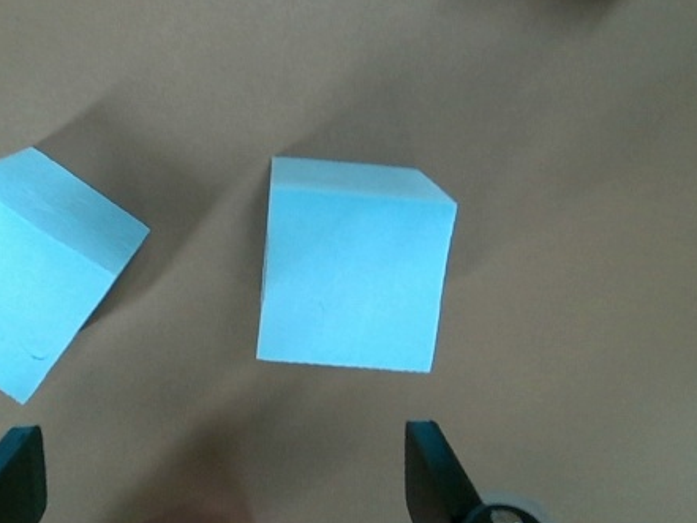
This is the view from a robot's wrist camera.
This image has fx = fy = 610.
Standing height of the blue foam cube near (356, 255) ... 2.3 in.
